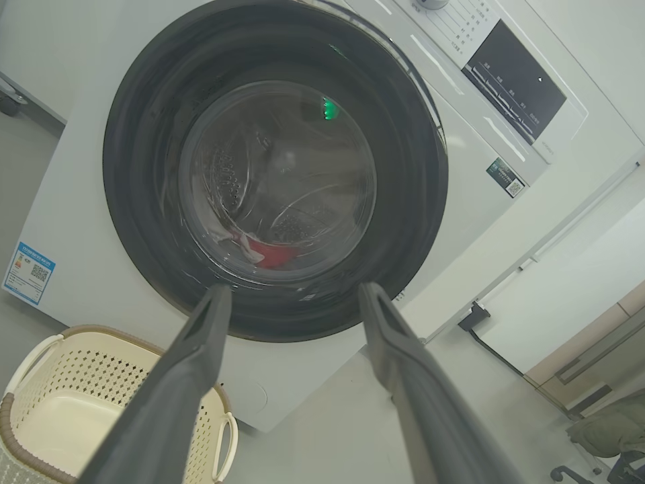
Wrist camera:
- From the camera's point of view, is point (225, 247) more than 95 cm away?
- No
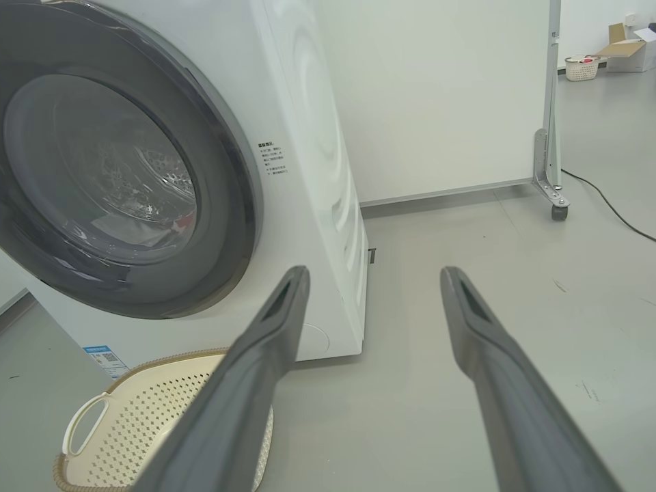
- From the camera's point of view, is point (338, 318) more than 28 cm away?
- Yes
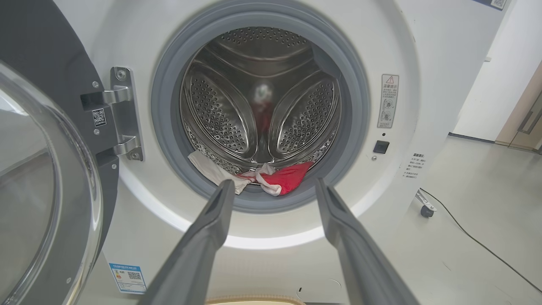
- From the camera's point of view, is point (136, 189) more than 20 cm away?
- Yes
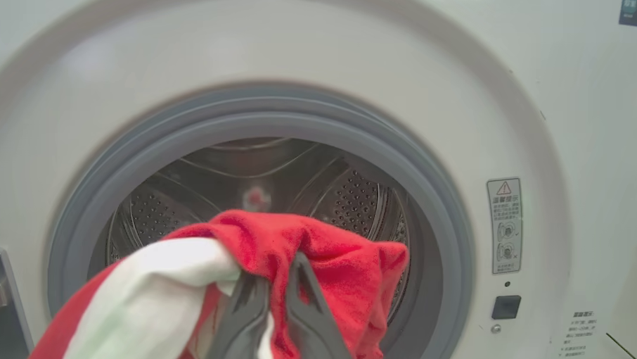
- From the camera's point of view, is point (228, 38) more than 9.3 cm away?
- Yes
